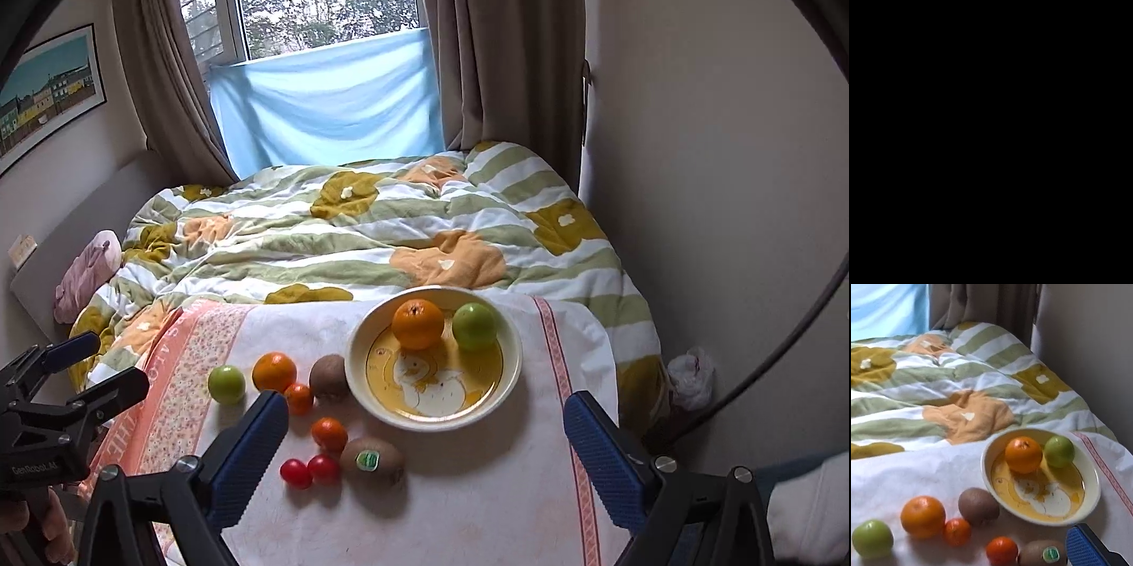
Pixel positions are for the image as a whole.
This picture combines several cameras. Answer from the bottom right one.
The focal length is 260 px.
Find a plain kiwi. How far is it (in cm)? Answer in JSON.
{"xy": [978, 506], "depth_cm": 33.3}
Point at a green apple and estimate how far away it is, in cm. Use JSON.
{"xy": [1059, 451], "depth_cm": 39.8}
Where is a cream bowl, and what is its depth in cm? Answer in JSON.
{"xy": [1092, 487], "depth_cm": 37.7}
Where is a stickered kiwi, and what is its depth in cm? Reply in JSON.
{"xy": [1041, 555], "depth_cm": 28.4}
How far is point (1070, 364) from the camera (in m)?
1.171
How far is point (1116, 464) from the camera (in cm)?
44.1
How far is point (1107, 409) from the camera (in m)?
0.997
